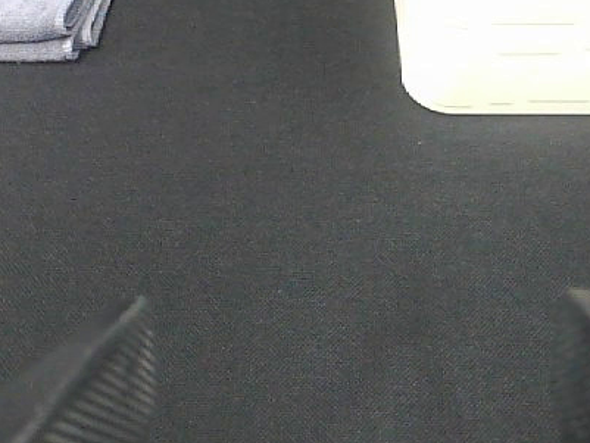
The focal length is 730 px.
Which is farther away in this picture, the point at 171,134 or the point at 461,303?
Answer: the point at 171,134
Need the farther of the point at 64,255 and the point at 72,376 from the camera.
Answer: the point at 64,255
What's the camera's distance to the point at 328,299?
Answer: 15 inches
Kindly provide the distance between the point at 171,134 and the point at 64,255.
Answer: 4 inches
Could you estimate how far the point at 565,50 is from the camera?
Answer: 15 inches
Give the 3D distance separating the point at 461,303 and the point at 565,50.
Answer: 6 inches
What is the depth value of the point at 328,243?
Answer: 16 inches
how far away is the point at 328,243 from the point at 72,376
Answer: 12 inches
